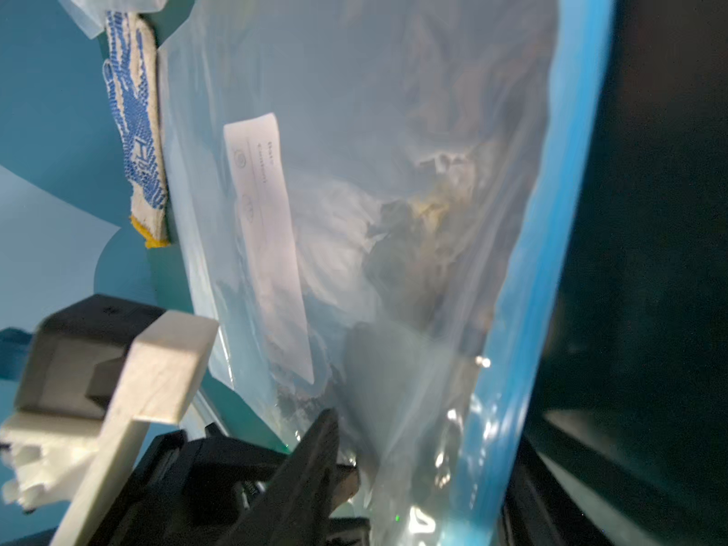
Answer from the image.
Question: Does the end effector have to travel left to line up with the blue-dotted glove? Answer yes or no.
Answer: yes

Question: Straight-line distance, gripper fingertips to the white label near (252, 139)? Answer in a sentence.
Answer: The gap from the gripper tips to the white label is around 14.0 centimeters.

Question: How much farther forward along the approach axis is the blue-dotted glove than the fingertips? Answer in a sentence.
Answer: Projected onto the approach axis, the distance from the fingertips to the blue-dotted glove comes to 23.9 centimeters.

